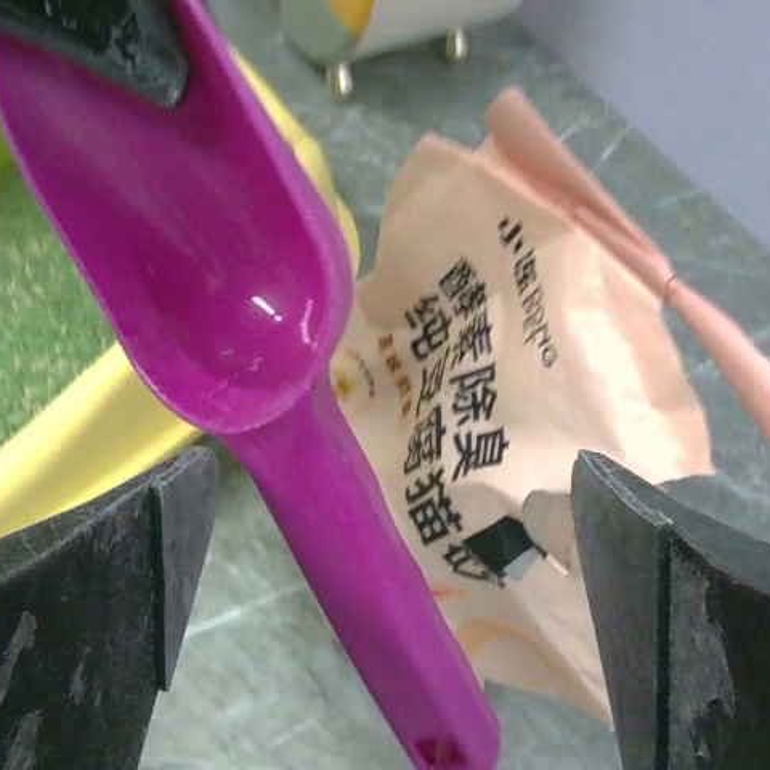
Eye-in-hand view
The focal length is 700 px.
[request] Going by the picture, should the bag at <509, 361> be shifted right or left to make it less off-centre?
[reply] Left
[request] Moving sideways at a steady speed, the magenta scoop at <174, 188> would exit the picture slowest by heading which way, left or right?
[reply] Right
